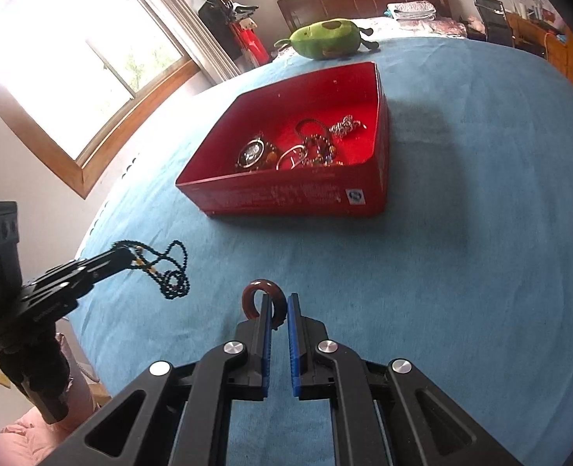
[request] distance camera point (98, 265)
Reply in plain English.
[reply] About 5.9 inches from the camera.
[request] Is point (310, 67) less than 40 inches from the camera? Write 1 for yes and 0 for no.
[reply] 1
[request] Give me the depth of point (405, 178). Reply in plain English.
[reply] It's roughly 8.9 inches from the lens.
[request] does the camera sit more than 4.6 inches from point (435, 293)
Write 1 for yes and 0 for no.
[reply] 1
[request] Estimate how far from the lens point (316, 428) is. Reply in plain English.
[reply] It's roughly 5.6 inches from the lens.
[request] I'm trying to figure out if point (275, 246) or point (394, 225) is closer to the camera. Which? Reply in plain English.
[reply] The nearer one is point (394, 225).
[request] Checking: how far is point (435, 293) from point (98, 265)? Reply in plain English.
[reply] About 10.8 inches.
